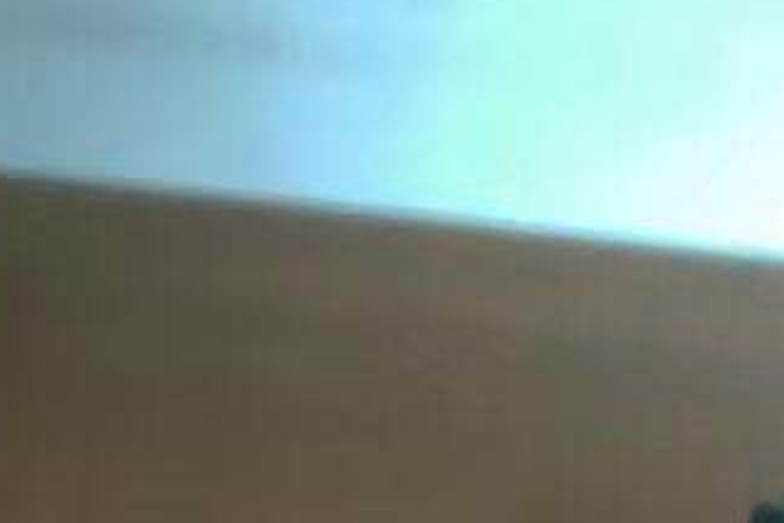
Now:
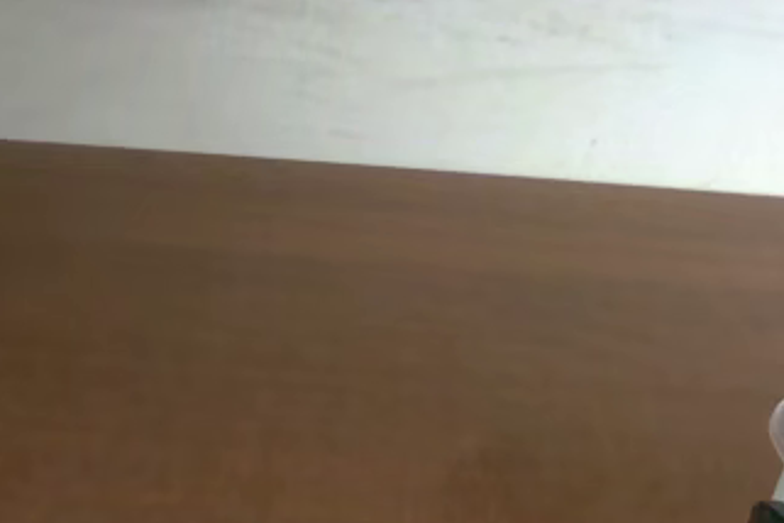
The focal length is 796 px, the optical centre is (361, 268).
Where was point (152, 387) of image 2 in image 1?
[211, 428]
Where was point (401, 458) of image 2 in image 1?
[449, 511]
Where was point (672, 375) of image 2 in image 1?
[715, 442]
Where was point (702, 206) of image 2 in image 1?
[746, 271]
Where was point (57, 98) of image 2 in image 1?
[123, 140]
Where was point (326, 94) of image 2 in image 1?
[380, 146]
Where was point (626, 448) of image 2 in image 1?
[669, 513]
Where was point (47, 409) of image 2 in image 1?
[112, 445]
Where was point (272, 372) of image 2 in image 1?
[325, 420]
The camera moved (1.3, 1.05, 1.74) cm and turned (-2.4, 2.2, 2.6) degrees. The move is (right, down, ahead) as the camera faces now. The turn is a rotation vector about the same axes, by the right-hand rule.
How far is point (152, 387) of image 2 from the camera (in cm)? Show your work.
Match in image 1: (211, 428)
Lens distortion: small
Corrected for the turn = (211, 428) rotated by (2.4, -2.2, -2.6) degrees = (187, 402)
Shift in x = 187 - 152 = 35 px
Pixels from centre = 187 - 361 = -174 px
Depth = (focal length * move right - pixels from centre * move ahead) / shift = (796 * 1.3 - (-174) * 1.74) / 35 = (1034.8 - (-302.76)) / 35 = 1337.56 / 35 = 38.2 cm
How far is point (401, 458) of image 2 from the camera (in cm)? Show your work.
Match in image 1: (449, 511)
Lens distortion: small
Corrected for the turn = (449, 511) rotated by (2.4, -2.2, -2.6) degrees = (427, 471)
Shift in x = 427 - 401 = 26 px
Pixels from centre = 427 - 361 = 66 px
Depth = (focal length * move right - pixels from centre * move ahead) / shift = (796 * 1.3 - 66 * 1.74) / 26 = (1034.8 - 114.84) / 26 = 919.96 / 26 = 35.4 cm
